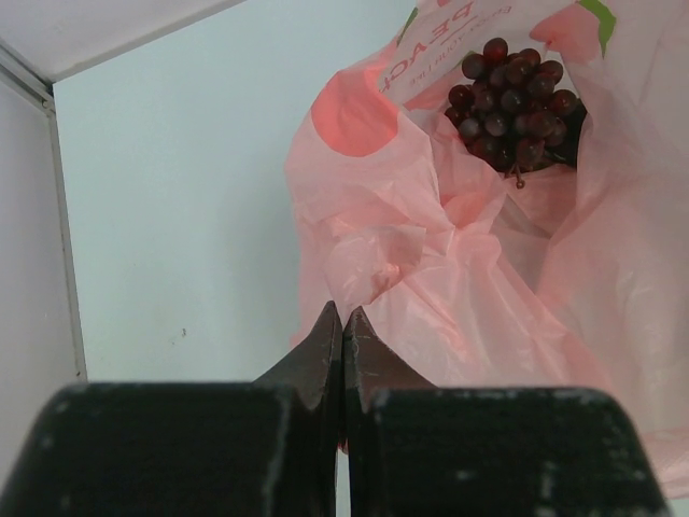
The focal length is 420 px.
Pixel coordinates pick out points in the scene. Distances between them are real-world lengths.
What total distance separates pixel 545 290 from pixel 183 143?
0.397 m

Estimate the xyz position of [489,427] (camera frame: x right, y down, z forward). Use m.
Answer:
(0.011, 0.013, 0.033)

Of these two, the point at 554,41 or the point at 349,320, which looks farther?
the point at 554,41

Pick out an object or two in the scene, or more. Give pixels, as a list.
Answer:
- plastic bag (431, 270)

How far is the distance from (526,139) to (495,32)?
88 mm

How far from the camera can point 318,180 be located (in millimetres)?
194

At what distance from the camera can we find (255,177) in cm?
43.5

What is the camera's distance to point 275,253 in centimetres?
40.4

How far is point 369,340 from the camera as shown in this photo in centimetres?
10.7

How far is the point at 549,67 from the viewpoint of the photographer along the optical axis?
1.078ft

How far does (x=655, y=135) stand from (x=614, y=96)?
0.134 ft

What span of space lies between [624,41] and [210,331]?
0.402 metres

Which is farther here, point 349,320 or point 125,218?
point 125,218

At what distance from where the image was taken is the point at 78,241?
44.8cm

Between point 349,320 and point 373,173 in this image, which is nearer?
point 349,320

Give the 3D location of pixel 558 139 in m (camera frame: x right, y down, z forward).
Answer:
(0.163, -0.095, 0.324)

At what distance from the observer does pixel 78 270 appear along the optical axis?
0.436 metres

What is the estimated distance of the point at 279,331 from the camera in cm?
37.9
